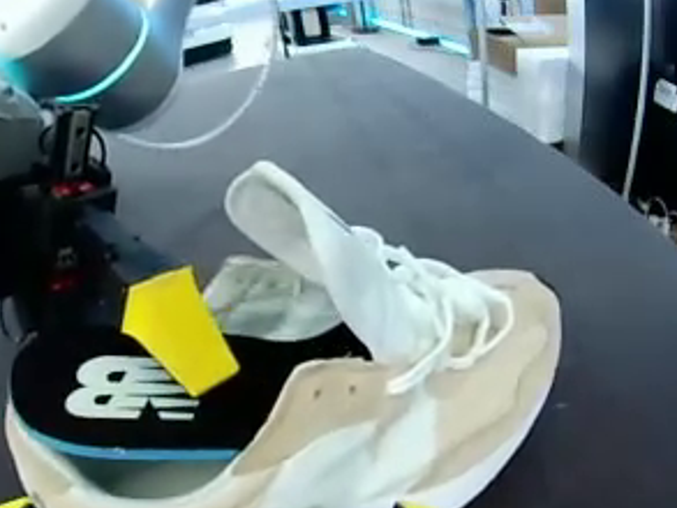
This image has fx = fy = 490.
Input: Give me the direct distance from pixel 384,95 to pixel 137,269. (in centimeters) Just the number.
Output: 63.4
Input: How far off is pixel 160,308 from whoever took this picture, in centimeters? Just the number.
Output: 15.4
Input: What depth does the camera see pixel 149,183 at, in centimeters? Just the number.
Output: 55.0
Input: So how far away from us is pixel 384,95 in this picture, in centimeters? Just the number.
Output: 72.5
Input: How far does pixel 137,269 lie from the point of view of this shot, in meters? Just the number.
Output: 0.160
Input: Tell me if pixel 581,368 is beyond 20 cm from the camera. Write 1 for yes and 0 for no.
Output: 1
